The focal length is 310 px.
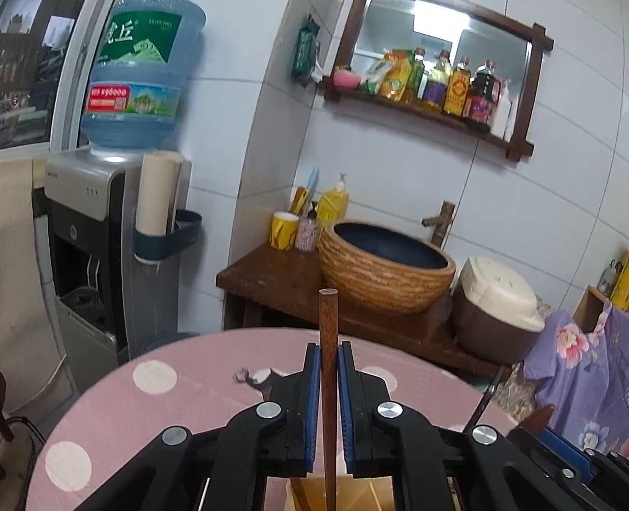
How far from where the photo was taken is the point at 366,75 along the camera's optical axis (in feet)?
2.80

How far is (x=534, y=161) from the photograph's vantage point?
0.84m

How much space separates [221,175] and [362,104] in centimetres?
55.8

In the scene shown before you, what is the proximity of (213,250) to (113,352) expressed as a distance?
0.39 meters

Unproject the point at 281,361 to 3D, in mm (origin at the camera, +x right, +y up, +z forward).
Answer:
(-57, -181, 501)

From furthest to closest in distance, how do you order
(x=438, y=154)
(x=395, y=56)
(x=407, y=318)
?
(x=438, y=154)
(x=395, y=56)
(x=407, y=318)

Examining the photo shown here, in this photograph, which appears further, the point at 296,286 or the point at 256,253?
the point at 256,253

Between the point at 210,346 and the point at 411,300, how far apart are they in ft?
1.50

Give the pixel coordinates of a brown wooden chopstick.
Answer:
(327, 338)

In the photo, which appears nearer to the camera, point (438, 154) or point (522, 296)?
point (522, 296)

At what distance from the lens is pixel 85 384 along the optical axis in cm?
76.0

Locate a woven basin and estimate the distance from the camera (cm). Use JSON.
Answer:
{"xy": [386, 266], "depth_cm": 65.6}

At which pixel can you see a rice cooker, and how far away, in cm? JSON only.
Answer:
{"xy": [498, 308], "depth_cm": 56.1}

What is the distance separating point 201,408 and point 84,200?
49.6cm

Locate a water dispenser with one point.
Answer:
[99, 238]

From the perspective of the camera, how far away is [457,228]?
993 mm

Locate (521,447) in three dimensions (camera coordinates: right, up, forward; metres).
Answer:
(0.109, -0.100, 0.110)

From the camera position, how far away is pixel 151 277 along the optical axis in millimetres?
722

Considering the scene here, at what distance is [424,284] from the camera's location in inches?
26.29

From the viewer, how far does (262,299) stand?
0.72 m

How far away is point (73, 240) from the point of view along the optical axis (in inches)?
22.65
